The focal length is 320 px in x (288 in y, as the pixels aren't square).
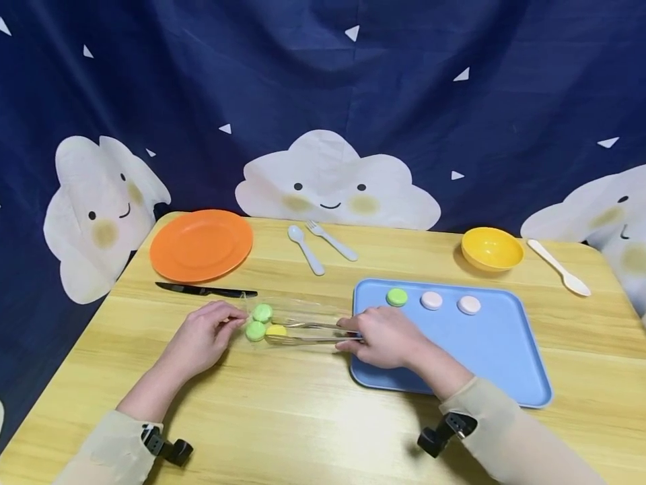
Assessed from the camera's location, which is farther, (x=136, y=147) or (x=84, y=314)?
(x=136, y=147)

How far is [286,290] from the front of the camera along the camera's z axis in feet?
2.042

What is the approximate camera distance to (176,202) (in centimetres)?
77.2

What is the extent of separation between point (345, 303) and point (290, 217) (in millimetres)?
272

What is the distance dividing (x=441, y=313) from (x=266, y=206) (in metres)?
0.446

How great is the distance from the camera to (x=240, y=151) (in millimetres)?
602

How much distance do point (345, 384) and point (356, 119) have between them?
48.3 centimetres

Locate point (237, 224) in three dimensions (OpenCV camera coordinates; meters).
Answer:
(-0.197, -0.046, 0.715)

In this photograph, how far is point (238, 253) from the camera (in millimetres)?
667

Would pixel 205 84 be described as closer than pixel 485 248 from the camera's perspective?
Yes

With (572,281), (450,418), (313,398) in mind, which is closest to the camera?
(450,418)

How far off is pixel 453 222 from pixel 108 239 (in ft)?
2.385

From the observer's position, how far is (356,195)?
26.49 inches

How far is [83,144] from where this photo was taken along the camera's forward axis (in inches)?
21.33

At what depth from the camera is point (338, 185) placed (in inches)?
26.01

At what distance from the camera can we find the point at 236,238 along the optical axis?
0.689 metres

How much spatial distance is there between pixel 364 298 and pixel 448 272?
0.186m

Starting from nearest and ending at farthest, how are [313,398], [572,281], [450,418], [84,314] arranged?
[450,418], [313,398], [84,314], [572,281]

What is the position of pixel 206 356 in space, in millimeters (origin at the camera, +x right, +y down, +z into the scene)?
(-170, 184, 453)

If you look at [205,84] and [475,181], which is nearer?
[205,84]

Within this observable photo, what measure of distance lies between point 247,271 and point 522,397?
0.528m

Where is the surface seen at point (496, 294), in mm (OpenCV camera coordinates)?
(324, 108, 608)

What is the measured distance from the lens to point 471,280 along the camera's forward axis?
2.080 ft
